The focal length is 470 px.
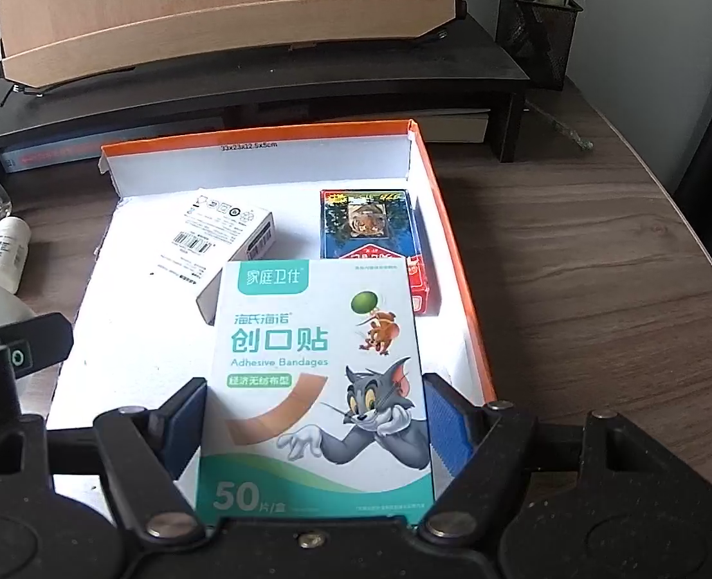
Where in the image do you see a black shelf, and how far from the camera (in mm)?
(245, 78), 311 mm

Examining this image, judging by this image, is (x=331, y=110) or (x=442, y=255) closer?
(x=442, y=255)

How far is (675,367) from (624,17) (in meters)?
0.475

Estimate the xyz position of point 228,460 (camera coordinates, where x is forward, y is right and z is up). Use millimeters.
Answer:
(119, -33, -46)

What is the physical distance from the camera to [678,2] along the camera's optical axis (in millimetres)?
447

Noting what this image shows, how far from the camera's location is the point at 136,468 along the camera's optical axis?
6.8cm

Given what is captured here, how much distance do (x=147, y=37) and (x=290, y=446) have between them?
331mm

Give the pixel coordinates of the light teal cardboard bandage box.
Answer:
(316, 374)

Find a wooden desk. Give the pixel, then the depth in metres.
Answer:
(599, 271), 0.297 metres

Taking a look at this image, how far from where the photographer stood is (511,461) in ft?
0.245

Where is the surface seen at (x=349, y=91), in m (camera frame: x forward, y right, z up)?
(0.311, -0.003, 0.136)

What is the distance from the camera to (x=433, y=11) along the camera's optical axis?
12.59 inches

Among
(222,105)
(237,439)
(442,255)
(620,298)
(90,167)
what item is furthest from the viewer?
(90,167)

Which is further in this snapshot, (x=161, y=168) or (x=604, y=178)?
(x=604, y=178)

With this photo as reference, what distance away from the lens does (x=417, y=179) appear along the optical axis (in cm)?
30.8

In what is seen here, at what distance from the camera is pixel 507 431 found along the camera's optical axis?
0.085 metres

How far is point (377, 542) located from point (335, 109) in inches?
12.91

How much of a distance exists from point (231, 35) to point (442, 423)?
32.2cm

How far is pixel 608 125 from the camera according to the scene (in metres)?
0.417

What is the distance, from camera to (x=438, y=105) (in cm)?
34.9
